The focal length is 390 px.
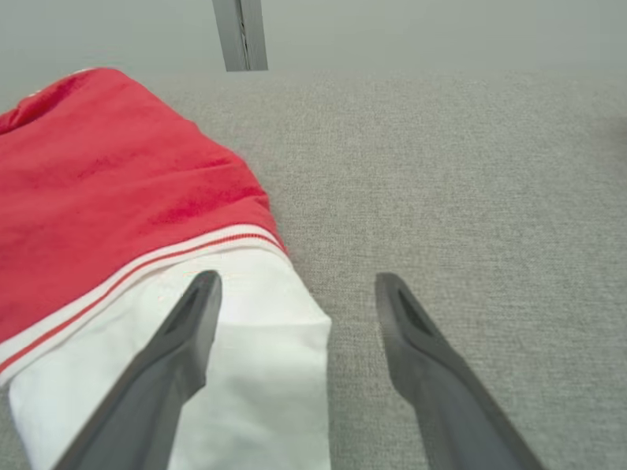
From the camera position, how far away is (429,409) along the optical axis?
0.074 m

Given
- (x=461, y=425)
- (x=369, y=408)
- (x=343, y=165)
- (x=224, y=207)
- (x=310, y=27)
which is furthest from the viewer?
(x=310, y=27)

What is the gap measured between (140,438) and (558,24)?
0.776 m

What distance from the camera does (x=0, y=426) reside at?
140 millimetres

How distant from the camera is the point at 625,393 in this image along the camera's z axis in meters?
0.144

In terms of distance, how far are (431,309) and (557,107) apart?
219 mm

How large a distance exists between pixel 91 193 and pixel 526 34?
0.688 metres

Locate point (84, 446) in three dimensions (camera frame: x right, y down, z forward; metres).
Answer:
(-0.035, 0.033, 0.056)

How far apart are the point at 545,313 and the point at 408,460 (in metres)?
0.085

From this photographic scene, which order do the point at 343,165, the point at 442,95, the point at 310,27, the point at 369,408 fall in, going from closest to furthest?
the point at 369,408, the point at 343,165, the point at 442,95, the point at 310,27

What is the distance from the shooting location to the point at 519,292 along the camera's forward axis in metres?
0.175

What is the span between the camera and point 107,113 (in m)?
0.262

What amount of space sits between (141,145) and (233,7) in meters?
0.504

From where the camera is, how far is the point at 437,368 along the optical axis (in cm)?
7.7

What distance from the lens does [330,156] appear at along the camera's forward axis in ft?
0.825

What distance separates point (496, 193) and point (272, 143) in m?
0.141

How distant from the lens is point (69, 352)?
0.435 ft

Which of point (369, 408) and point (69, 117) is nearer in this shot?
point (369, 408)

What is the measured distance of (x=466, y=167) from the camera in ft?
0.785

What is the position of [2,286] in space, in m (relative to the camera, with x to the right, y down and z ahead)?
(-0.141, 0.023, 0.165)

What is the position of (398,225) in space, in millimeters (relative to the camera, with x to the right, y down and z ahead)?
(43, -5, 205)

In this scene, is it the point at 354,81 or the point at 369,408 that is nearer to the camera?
the point at 369,408

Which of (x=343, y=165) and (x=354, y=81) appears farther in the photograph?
(x=354, y=81)
